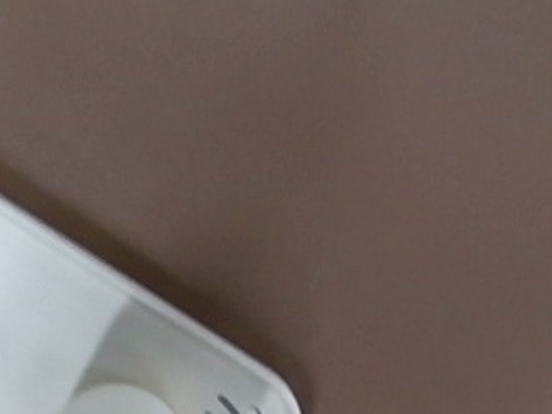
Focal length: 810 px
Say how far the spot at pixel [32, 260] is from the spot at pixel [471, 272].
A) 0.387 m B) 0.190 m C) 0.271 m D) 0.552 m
B)
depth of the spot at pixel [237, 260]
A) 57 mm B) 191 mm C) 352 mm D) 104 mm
C)
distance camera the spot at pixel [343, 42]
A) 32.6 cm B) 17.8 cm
A)
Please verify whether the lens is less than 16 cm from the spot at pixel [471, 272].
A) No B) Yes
A)
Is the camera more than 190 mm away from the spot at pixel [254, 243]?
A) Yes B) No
A)
